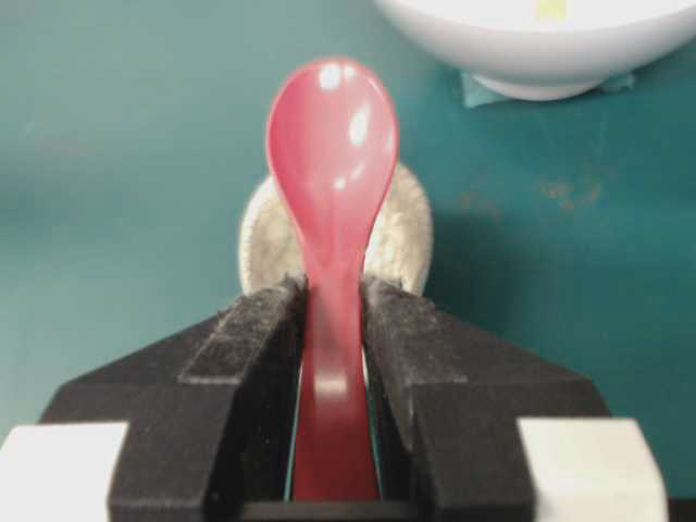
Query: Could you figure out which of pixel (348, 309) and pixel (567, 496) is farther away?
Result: Pixel (348, 309)
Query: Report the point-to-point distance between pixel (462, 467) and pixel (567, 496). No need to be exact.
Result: About 1 centimetre
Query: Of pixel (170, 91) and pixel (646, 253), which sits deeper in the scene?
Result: Pixel (170, 91)
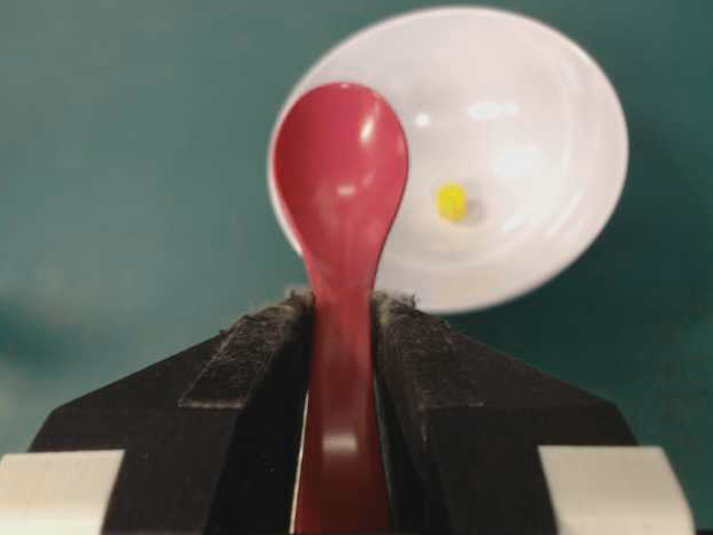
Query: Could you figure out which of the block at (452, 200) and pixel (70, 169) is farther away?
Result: Pixel (70, 169)
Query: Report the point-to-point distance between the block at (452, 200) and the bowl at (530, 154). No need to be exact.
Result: About 5 centimetres
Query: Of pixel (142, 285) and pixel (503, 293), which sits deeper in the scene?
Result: Pixel (142, 285)
